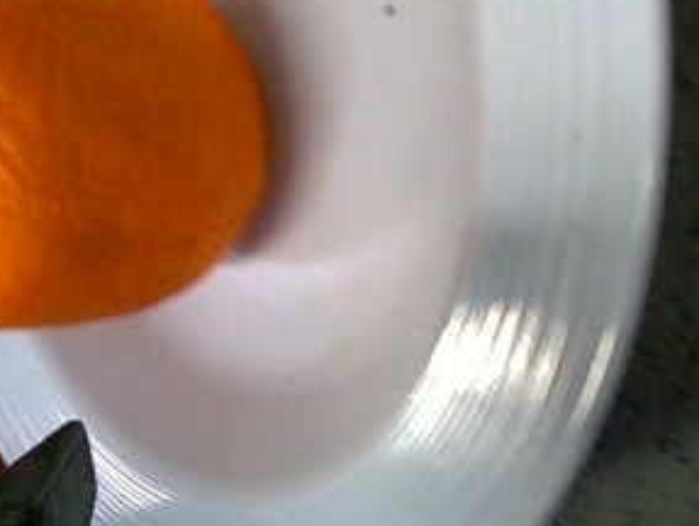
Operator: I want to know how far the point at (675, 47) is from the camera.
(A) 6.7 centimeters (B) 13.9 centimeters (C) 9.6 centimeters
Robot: B
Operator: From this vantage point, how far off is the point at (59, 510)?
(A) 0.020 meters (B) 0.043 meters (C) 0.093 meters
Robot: C
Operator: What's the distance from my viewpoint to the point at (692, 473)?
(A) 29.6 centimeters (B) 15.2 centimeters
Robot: B
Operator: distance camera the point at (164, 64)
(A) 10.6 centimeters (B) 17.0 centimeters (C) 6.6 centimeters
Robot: B
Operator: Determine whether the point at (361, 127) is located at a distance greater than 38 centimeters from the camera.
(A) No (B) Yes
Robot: A
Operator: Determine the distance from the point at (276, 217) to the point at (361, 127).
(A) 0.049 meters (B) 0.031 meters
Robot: B
